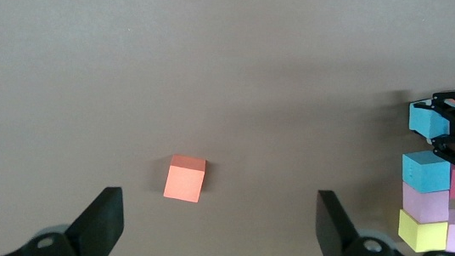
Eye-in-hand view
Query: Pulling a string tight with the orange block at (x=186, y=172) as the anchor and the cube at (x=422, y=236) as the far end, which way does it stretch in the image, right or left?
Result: right
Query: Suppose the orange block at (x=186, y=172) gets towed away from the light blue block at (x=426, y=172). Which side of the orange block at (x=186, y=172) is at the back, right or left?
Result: right
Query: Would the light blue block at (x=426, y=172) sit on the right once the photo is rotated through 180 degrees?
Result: no
